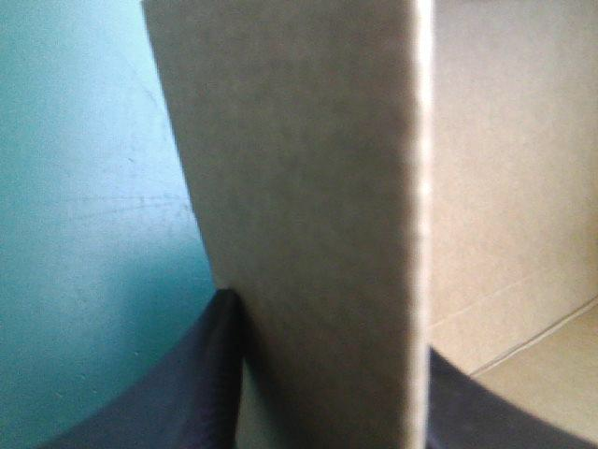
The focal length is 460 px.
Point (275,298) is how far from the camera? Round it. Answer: Approximately 9 cm
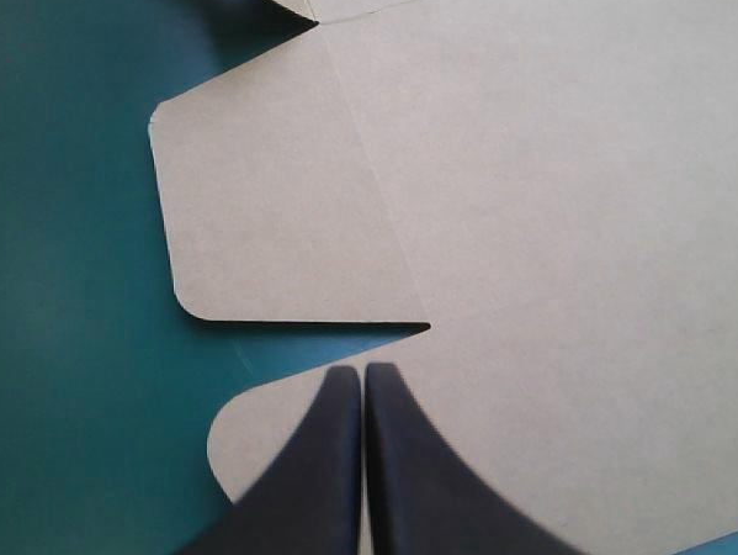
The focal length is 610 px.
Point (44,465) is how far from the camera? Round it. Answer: Approximately 24 cm
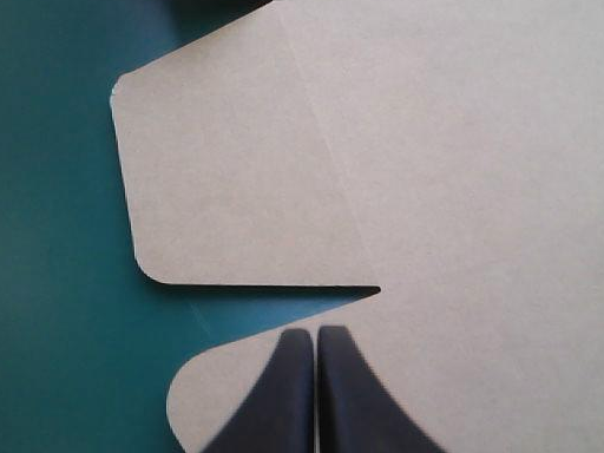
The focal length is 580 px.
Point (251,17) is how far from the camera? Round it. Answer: Approximately 32 cm
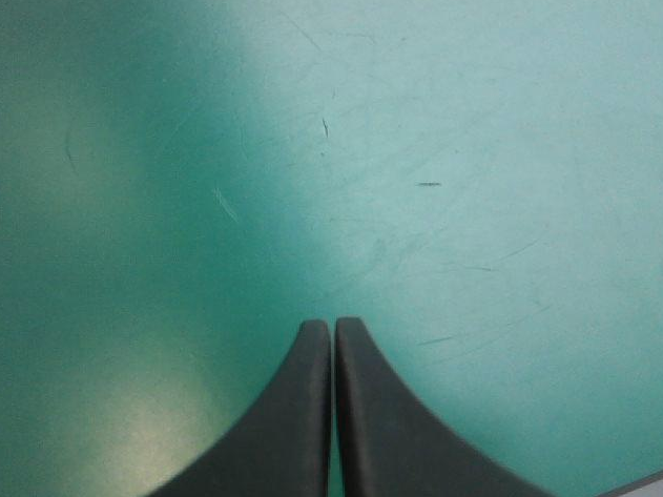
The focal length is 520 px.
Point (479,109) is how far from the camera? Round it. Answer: Approximately 21 cm
